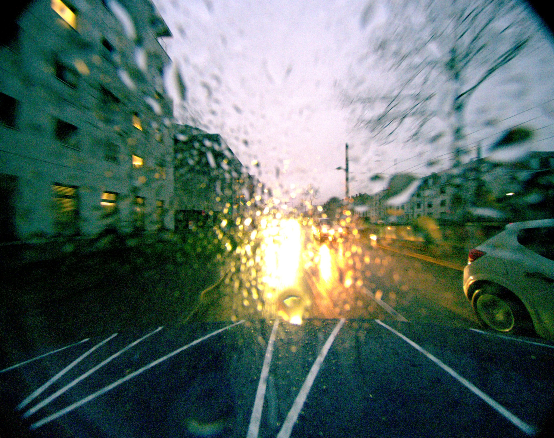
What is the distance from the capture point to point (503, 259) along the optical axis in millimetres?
2711

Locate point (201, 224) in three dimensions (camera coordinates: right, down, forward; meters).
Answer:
(-15.12, 0.75, 38.59)

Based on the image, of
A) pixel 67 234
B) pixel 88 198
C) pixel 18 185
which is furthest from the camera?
pixel 88 198

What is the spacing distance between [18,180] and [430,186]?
217 feet

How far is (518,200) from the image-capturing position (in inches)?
192

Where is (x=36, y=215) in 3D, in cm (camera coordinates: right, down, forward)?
(-1179, -28, 948)

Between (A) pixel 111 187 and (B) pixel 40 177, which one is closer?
(B) pixel 40 177

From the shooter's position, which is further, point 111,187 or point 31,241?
point 111,187

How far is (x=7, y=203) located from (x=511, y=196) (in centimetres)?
1919

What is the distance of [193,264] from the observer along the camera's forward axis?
706 centimetres

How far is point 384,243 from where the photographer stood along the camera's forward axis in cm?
1072

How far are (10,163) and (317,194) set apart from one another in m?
40.5

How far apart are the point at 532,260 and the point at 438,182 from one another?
60.7 meters

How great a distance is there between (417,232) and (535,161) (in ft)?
159

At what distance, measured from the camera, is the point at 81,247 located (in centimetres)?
949

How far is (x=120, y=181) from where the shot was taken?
14.3 metres

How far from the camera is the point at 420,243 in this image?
813cm

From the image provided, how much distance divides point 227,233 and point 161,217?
687 cm

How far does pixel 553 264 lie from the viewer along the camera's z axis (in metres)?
2.03

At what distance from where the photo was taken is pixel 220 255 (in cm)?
861

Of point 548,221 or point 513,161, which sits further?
point 513,161

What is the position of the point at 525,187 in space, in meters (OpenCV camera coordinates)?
(5.92, -0.81, 4.67)

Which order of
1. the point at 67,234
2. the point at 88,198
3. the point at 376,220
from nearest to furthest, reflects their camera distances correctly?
the point at 67,234 → the point at 88,198 → the point at 376,220
